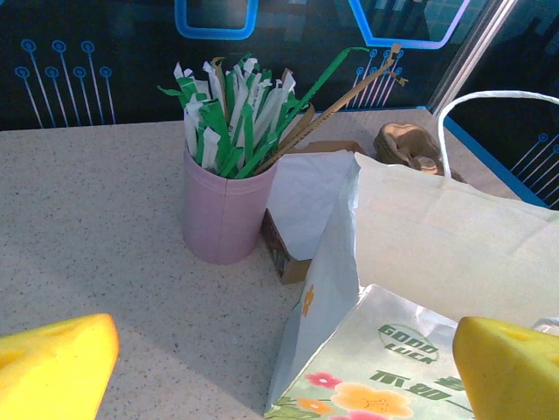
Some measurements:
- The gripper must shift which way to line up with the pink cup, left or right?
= left
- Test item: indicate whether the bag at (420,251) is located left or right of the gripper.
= right
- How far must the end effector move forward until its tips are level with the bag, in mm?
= 171
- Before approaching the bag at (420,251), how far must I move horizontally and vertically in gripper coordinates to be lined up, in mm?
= 114 right, then 87 down
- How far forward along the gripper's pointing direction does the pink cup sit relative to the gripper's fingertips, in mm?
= 259
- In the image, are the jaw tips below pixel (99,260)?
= yes
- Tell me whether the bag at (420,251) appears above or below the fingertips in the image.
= above
